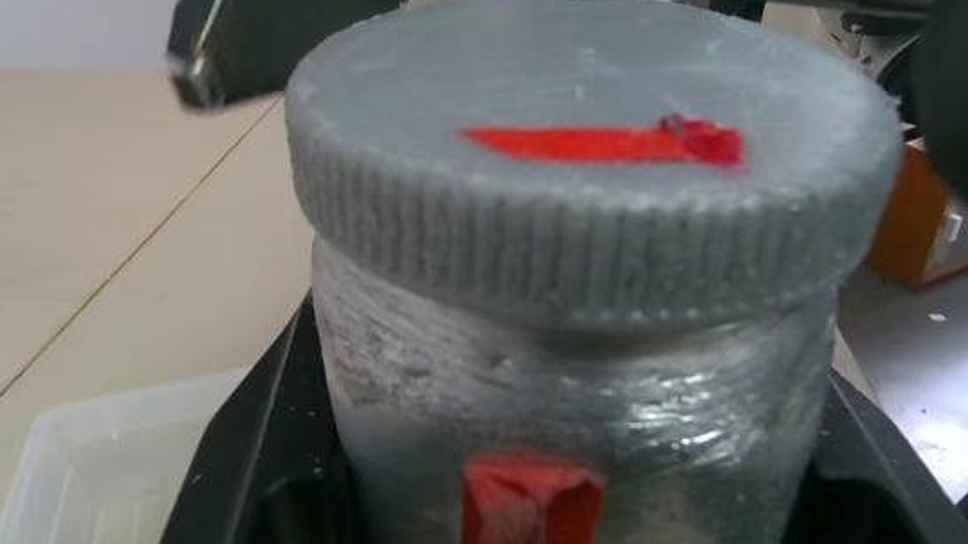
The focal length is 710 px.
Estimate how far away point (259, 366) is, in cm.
7.3
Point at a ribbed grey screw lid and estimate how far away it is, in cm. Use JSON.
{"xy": [658, 243], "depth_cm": 4.8}
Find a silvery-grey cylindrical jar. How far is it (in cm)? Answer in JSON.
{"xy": [571, 350], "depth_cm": 5.1}
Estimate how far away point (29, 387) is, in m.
0.332
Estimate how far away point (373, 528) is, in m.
0.065
